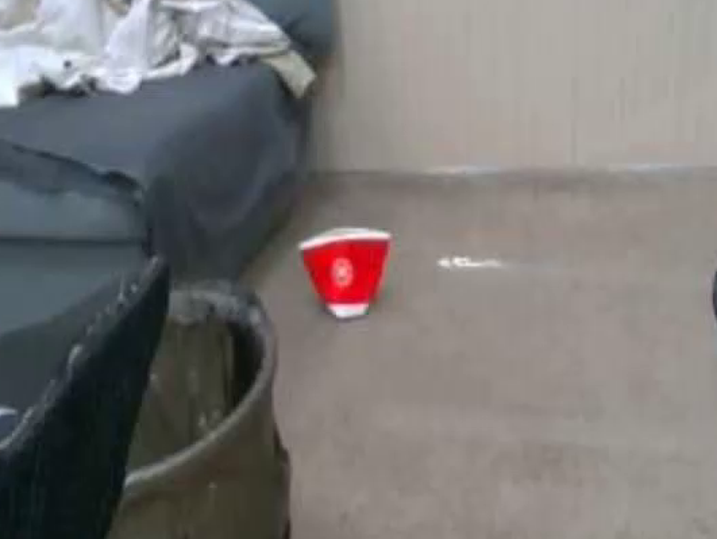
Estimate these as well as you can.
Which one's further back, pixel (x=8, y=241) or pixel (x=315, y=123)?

Pixel (x=315, y=123)

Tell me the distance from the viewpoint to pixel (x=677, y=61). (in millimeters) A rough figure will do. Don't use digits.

One thousand four hundred fifty-five millimetres

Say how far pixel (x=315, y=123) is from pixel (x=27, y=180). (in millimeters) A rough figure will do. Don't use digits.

Eight hundred ten millimetres

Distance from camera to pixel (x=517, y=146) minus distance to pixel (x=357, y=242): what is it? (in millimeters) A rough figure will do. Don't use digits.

Four hundred seventy-seven millimetres

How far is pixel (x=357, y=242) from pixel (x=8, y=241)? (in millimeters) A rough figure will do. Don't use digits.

Five hundred fifty millimetres

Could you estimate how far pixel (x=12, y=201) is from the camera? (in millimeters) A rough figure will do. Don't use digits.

One thousand three millimetres

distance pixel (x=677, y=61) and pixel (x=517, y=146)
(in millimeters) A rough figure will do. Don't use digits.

Three hundred sixty-eight millimetres

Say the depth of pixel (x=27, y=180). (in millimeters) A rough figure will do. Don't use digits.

Nine hundred eighty-four millimetres

